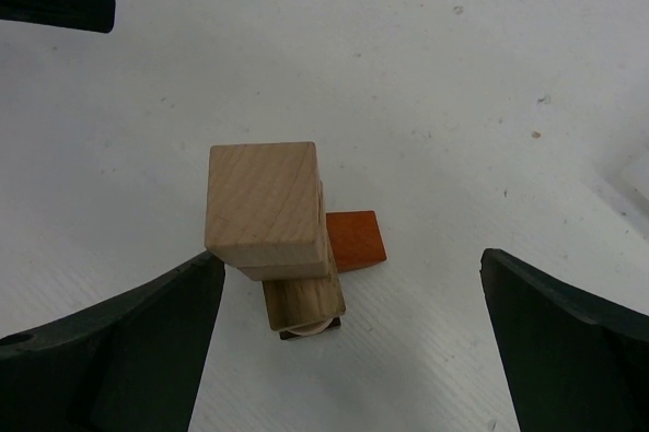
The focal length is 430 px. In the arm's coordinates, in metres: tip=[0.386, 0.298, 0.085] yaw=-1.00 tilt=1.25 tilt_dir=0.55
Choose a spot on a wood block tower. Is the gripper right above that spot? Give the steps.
Wood block tower: pixel (268, 214)
Where the gripper would land: (349, 292)
Error right in the picture ≈ -0.024 m
Error up in the picture ≈ 0.000 m
Picture right, in the arm's axes = (cos(yaw), sin(yaw)) = (cos(-1.00), sin(-1.00)) = (0.540, -0.841)
Picture up, in the arm's axes = (-sin(yaw), cos(yaw)) = (0.841, 0.540)
Move = error right * picture right + error up * picture up = -0.024 * (0.540, -0.841) + 0.000 * (0.841, 0.540) = (-0.013, 0.020) m
Target = tip + move = (0.386, 0.298) + (-0.013, 0.020) = (0.373, 0.318) m
Distance to move = sqrt((-0.013)^2 + 0.020^2) = 0.024 m
Lined up (within 0.02 m)? 0.024 >= 0.02, so no
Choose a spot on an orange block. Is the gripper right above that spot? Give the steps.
Orange block: pixel (356, 241)
Where the gripper would land: (349, 292)
Error right in the picture ≈ 0.004 m
Error up in the picture ≈ 0.025 m
Picture right, in the arm's axes = (cos(yaw), sin(yaw)) = (cos(-1.00), sin(-1.00)) = (0.540, -0.841)
Picture up, in the arm's axes = (-sin(yaw), cos(yaw)) = (0.841, 0.540)
Move = error right * picture right + error up * picture up = 0.004 * (0.540, -0.841) + 0.025 * (0.841, 0.540) = (0.023, 0.010) m
Target = tip + move = (0.386, 0.298) + (0.023, 0.010) = (0.409, 0.308) m
Distance to move = sqrt(0.023^2 + 0.010^2) = 0.025 m
Lined up (within 0.02 m)? 0.025 >= 0.02, so no
